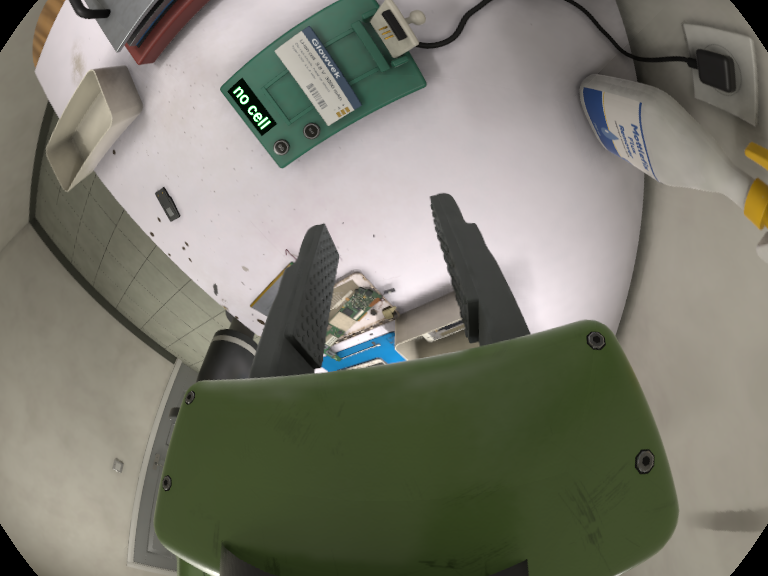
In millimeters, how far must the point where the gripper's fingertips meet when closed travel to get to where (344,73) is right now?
150

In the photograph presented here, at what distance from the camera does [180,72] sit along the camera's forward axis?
165 mm

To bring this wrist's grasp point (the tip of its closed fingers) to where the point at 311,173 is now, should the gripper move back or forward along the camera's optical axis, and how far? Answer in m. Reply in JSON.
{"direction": "forward", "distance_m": 0.127}

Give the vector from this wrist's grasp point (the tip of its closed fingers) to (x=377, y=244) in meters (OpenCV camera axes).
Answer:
(-0.007, -0.017, 0.195)

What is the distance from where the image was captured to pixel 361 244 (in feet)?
1.10

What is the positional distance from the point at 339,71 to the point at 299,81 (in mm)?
35

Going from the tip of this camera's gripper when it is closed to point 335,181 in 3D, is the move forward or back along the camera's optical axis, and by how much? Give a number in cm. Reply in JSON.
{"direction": "forward", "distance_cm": 13.6}

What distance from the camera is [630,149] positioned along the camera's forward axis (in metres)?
0.17

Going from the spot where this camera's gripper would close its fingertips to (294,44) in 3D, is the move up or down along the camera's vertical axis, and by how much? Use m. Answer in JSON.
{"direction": "up", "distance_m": 0.161}

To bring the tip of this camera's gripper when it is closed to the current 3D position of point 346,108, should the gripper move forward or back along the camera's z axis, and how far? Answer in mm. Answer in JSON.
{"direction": "forward", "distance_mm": 52}

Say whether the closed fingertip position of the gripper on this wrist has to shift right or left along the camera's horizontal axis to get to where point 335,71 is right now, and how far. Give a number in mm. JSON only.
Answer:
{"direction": "left", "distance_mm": 38}

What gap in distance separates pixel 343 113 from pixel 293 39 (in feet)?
0.27

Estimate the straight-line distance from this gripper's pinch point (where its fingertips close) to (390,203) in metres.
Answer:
0.17

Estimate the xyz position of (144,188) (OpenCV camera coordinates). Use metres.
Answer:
(-0.328, -0.136, 0.251)

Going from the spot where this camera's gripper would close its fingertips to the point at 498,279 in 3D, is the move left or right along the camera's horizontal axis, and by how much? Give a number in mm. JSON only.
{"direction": "right", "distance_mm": 34}

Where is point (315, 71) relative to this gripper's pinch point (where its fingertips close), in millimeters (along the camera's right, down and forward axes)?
(-55, -141, 27)

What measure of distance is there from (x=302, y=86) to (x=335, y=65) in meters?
0.03

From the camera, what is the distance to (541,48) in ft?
0.54

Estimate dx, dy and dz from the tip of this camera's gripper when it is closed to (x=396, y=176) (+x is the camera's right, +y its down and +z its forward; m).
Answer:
(0.015, -0.083, 0.133)

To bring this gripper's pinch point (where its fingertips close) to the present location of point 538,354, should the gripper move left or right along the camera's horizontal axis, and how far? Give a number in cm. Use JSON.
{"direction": "right", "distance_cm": 2.9}
